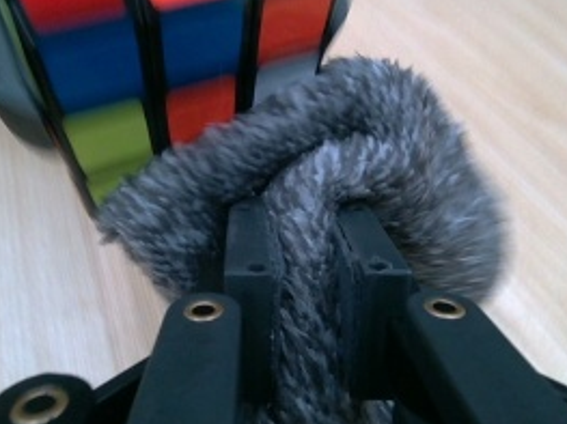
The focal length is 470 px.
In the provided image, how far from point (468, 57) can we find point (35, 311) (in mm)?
299

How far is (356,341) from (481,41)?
316mm

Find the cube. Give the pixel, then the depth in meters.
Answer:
(158,39), 0.081 meters

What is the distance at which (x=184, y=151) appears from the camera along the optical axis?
0.090 meters

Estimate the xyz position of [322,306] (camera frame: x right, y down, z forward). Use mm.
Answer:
(7, 17, 84)

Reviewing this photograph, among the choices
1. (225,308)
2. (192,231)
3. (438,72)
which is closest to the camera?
(225,308)

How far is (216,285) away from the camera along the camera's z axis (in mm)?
82

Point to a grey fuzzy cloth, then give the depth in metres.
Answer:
(341, 145), 0.094 metres

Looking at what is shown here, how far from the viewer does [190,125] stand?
8.9 cm

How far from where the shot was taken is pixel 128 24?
77mm

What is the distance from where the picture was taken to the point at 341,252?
8.3 cm

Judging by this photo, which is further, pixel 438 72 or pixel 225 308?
pixel 438 72

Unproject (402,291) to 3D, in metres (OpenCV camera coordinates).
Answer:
(0.019, 0.013, 0.075)

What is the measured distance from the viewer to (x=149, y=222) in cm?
8.9

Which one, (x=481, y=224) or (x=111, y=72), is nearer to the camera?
(x=111, y=72)

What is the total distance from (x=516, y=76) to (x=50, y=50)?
0.310m

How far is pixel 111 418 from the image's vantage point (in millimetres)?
63

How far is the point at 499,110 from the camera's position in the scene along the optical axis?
289 millimetres

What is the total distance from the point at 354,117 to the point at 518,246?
171 millimetres
